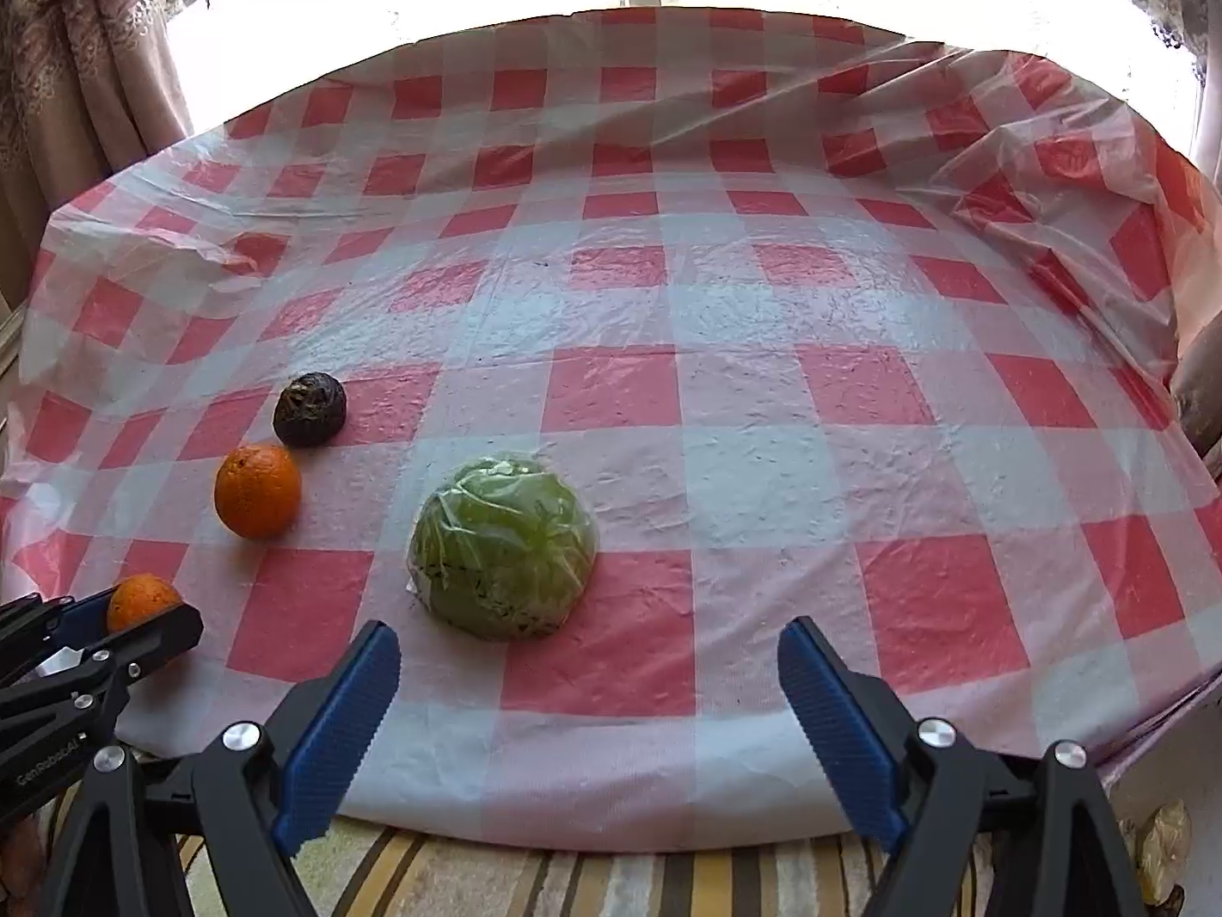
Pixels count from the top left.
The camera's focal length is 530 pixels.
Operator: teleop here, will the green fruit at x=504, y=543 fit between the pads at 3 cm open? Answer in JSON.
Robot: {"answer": false}
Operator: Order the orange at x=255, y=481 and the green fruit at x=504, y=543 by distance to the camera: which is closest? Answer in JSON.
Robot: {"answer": "green fruit"}
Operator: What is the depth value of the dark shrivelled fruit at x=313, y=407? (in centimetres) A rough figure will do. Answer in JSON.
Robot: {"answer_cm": 22}
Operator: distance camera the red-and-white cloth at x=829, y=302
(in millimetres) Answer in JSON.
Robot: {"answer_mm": 253}
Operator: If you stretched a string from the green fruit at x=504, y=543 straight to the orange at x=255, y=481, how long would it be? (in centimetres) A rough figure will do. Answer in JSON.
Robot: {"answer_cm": 11}
